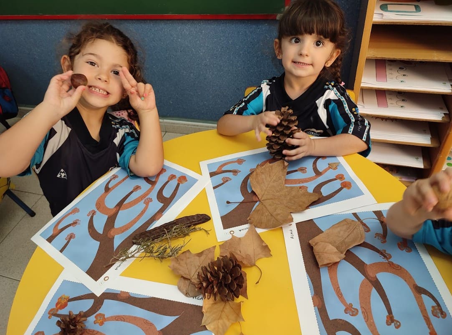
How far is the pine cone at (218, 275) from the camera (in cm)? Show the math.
Endpoints: (196, 278), (245, 278)
Actual span ≈ 9.9 cm
Span in the image = 245 − 196 = 49 px
Focal length ≈ 300 px
Depth = focal length × actual span ÷ span in the image = 300 × 9.9 ÷ 49 = 60.6 cm
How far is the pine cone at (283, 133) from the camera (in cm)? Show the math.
Endpoints: (288, 107), (277, 159)
Actual span ≈ 16.0 cm
Span in the image = √((288 − 277)² + (159 − 107)²) = 53 px
Depth = focal length × actual span ÷ span in the image = 300 × 16.0 ÷ 53 = 90.6 cm
